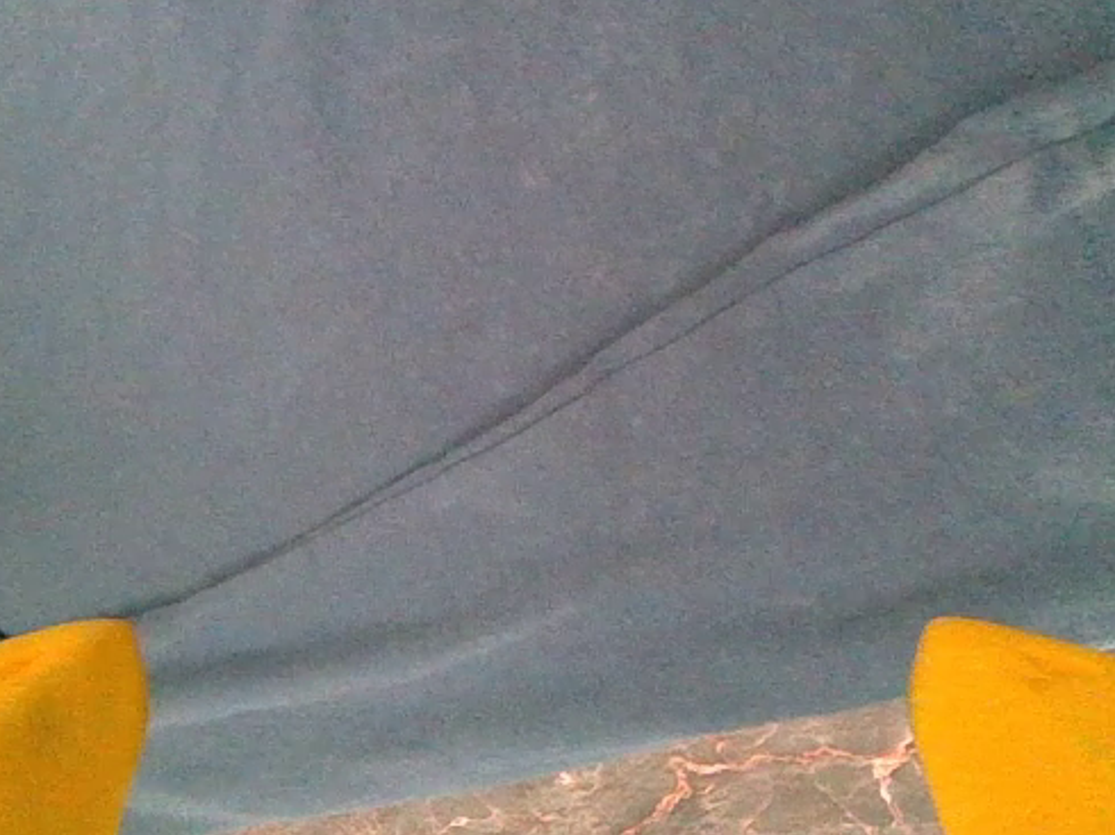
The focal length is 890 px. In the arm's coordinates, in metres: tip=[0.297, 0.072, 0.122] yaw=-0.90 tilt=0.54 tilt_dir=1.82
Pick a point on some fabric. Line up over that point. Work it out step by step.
Fabric: at (526, 267)
Spot straight below the gripper: (773, 390)
Error right in the image ~ -0.056 m
Error up in the image ~ 0.021 m
Image right, in the arm's axes = (cos(yaw), sin(yaw)) = (cos(-0.90), sin(-0.90)) = (0.622, -0.783)
Image up, in the arm's axes = (-sin(yaw), cos(yaw)) = (0.783, 0.622)
Move = error right * image right + error up * image up = -0.056 * (0.622, -0.783) + 0.021 * (0.783, 0.622) = (-0.018, 0.057) m
Target = tip + move = (0.297, 0.072) + (-0.018, 0.057) = (0.279, 0.129) m
Distance to move = sqrt((-0.018)**2 + 0.057**2) = 0.060 m
Already lined up (within 0.02 m)? 0.060 >= 0.02, so no
